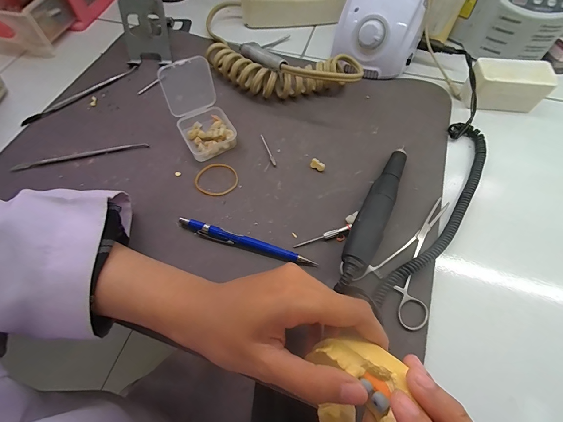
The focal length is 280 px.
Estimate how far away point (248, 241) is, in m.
0.27
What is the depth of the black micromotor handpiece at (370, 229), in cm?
27.4
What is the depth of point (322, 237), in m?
0.27
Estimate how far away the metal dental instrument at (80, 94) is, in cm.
37.7
